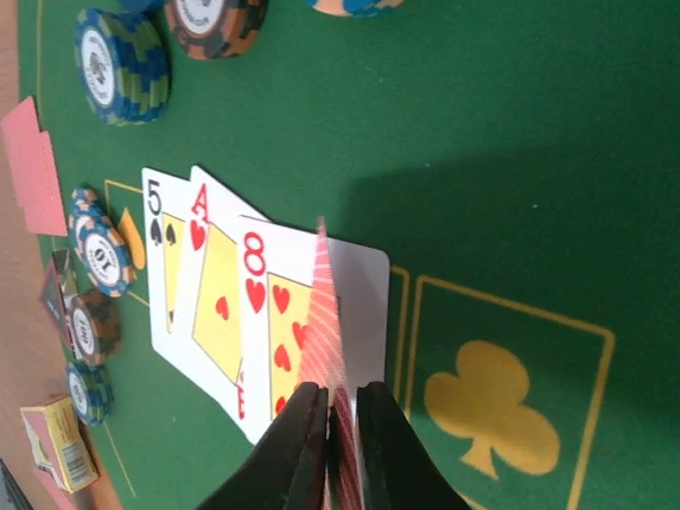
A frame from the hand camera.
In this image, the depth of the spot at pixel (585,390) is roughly 3.6 in.
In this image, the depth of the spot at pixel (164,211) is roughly 7.6 in.
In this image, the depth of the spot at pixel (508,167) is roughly 3.6 in.
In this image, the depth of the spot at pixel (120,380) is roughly 10.6 in.
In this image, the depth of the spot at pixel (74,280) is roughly 11.2 in.
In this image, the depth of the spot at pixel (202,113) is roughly 6.3 in.
